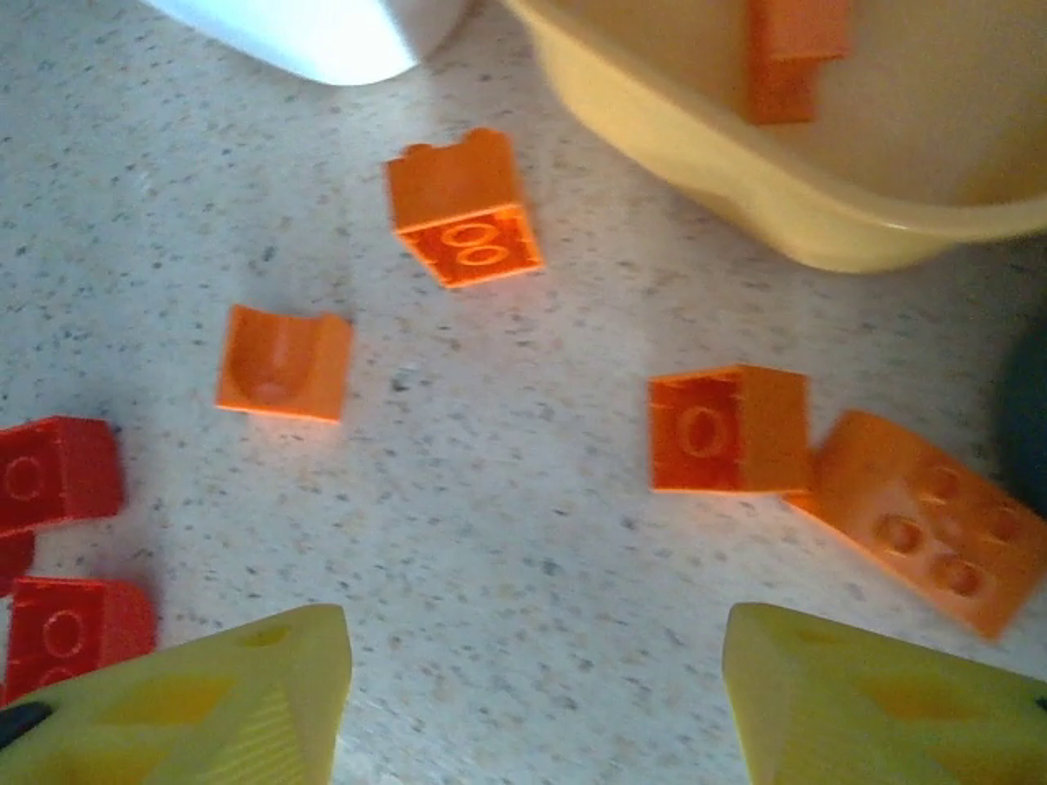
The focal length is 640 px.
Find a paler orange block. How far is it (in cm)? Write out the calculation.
Location: (936, 524)
Edges: (890, 569), (962, 468)
Size in pixels = sqrt((962 - 890)^2 + (569 - 468)^2) = 124 px
Real size: about 3.0 cm
Distance from the camera = focal length * real size / size in pixels = 640 * 3.0 / 124 = 15.5 cm
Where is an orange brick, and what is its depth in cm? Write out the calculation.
Location: (728, 426)
Edges: (650, 428), (805, 428)
Size in pixels = 805 - 650 = 155 px
Real size: about 4.0 cm
Distance from the camera = focal length * real size / size in pixels = 640 * 4.0 / 155 = 16.5 cm
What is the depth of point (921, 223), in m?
0.119
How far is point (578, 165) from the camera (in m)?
0.200
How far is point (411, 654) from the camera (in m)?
0.190
